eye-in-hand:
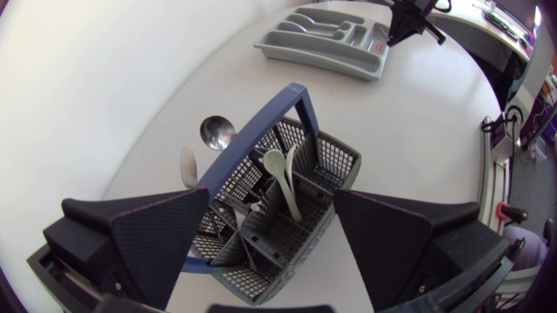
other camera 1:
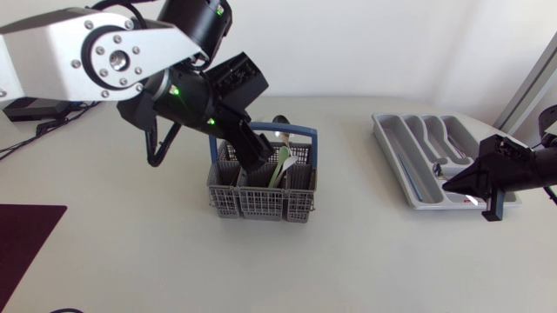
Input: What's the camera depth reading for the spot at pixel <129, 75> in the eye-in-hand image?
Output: Around 46.3 cm
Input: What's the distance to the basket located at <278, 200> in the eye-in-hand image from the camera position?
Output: Around 26.1 cm
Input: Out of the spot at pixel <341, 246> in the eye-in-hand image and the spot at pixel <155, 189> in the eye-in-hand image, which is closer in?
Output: The spot at pixel <341, 246> in the eye-in-hand image
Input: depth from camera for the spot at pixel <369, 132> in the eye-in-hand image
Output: Around 35.3 cm
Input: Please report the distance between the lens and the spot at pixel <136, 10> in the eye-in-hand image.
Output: Around 38.4 cm
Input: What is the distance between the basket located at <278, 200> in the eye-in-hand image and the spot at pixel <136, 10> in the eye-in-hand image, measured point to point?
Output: Around 63.3 cm
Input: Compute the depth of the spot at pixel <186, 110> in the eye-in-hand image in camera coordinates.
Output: Around 54.3 cm
